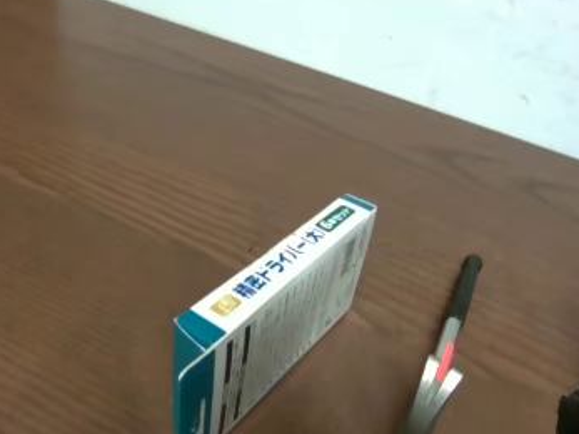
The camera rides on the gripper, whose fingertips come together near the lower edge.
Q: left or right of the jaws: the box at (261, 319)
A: Should be left.
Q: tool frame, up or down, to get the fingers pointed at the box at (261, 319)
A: Move the gripper down.
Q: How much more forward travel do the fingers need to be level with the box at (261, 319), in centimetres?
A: 11.7 centimetres in the pointing direction.
